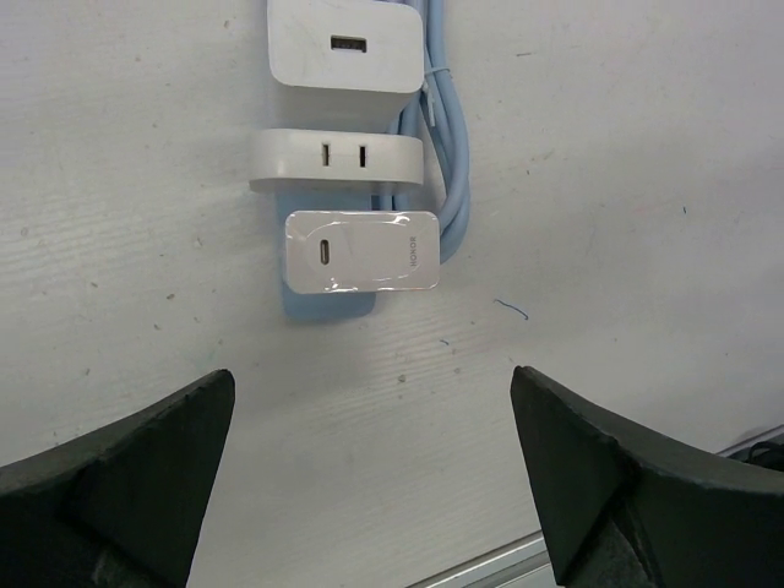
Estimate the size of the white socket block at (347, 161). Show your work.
Physical size ≈ 6.0 cm
Endpoints: (252, 160), (423, 163)
Apparent size = √((423 - 252)² + (163 - 160)²) = 171 px
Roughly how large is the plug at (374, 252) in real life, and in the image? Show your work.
Physical size ≈ 5.4 cm
Endpoints: (286, 252), (439, 252)
Apparent size = 439 - 286 = 153 px
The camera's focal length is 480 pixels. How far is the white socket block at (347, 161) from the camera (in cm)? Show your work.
Distance = focal length × physical size / apparent size = 480 × 6.0 / 171 = 16.8 cm
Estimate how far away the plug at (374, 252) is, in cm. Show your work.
Distance = focal length × physical size / apparent size = 480 × 5.4 / 153 = 16.9 cm
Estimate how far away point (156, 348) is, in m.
0.225
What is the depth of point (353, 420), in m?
0.251
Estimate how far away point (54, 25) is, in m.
0.209
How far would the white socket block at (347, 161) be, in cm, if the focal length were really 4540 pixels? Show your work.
Distance = focal length × physical size / apparent size = 4540 × 6.0 / 171 = 159.3 cm
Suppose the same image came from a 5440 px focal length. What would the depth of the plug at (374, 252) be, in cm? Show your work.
Distance = focal length × physical size / apparent size = 5440 × 5.4 / 153 = 192.0 cm
